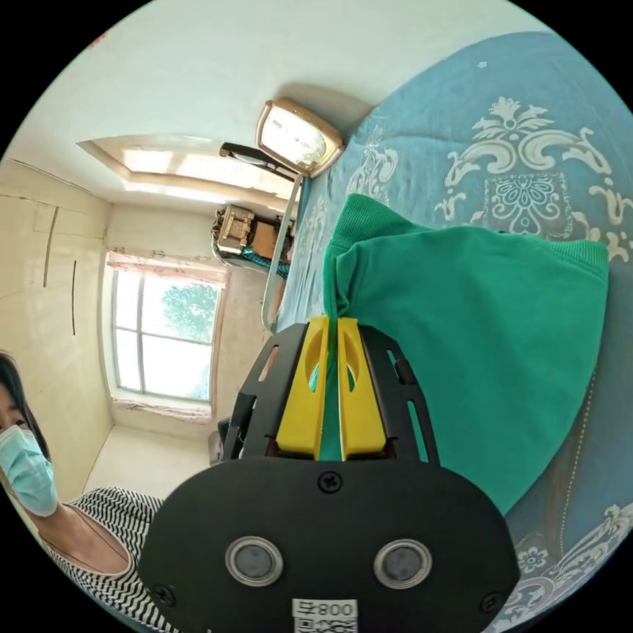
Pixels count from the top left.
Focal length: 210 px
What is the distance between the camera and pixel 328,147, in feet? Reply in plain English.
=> Pixel 328,147 sits about 2.5 ft away.
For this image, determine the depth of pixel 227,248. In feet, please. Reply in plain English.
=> Somewhere near 8.1 ft.
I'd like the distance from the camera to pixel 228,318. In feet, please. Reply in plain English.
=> Roughly 11.6 ft.
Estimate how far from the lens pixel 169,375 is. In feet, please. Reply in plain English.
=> Roughly 11.9 ft from the viewpoint.
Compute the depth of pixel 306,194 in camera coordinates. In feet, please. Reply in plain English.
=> Depth: 3.7 ft.
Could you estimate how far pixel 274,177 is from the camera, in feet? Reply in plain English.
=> That's 5.3 ft.
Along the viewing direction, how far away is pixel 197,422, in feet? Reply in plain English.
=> I'd say 11.9 ft.
